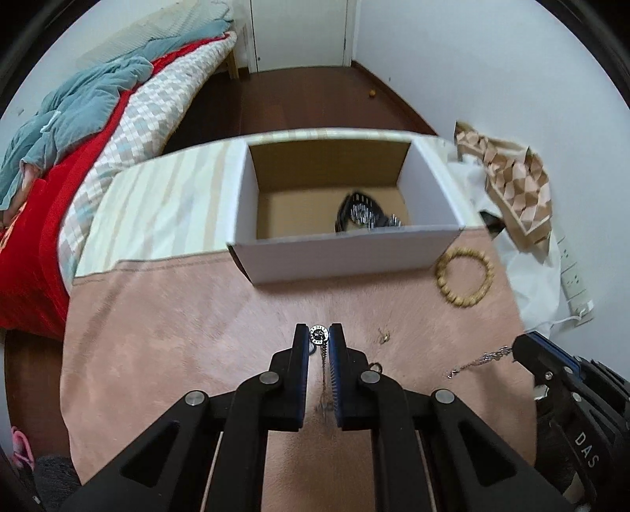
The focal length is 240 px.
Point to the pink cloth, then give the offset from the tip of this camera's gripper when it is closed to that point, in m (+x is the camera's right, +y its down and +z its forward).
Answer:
(177,335), offset (-0.129, 0.029, 0.060)

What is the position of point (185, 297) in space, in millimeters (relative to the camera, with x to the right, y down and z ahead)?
(-127, 30, 208)

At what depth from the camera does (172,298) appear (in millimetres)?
207

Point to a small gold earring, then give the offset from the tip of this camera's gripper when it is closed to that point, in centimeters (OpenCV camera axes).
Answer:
[384, 336], offset (5.8, 2.5, 6.6)

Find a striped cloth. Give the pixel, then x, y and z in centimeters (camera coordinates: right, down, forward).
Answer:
(158,221), at (-19.5, -5.6, 24.7)

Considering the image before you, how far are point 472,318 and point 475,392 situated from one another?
7.5 cm

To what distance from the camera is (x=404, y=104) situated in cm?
116.6

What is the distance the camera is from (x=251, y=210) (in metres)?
0.218

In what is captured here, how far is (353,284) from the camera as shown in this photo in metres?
0.218

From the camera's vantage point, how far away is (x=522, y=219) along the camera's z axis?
19.45 inches

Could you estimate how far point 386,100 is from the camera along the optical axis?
1.295m

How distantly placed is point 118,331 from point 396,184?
1.189 feet

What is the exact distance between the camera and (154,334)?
189 mm

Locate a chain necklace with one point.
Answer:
(319, 333)

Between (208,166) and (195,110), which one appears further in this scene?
(195,110)

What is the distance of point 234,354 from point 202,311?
0.166ft

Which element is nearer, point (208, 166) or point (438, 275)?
point (438, 275)

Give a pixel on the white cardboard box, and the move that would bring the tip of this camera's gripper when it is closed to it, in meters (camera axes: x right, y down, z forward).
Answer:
[354, 258], offset (0.031, -0.041, 0.061)

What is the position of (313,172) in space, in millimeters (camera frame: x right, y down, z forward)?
(-4, -103, 249)

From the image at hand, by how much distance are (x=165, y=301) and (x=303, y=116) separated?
1272 millimetres

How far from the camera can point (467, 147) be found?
65.0cm

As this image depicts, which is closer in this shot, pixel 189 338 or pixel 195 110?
pixel 189 338

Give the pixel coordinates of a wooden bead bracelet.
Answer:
(465, 282)
